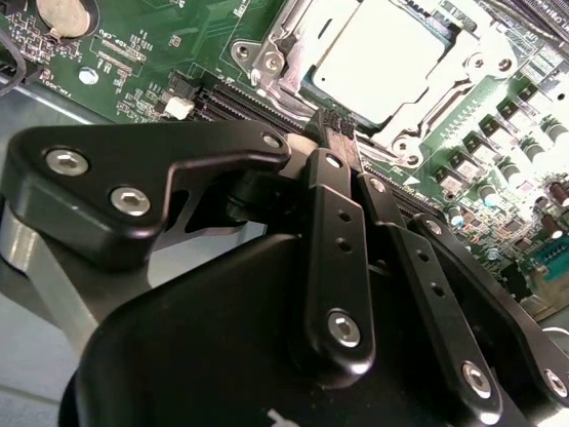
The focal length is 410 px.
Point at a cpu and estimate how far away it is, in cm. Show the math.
Position in the image: (382, 56)
Edge pixels: (350, 108), (413, 17)
Size in pixels = √((413 − 350)² + (108 − 17)²) = 111 px
True size ≈ 4.3 cm
Distance = focal length × true size / size in pixels = 410 × 4.3 / 111 = 15.9 cm
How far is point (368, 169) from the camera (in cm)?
20.6
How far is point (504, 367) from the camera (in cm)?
9.6
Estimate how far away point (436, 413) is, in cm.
7.2
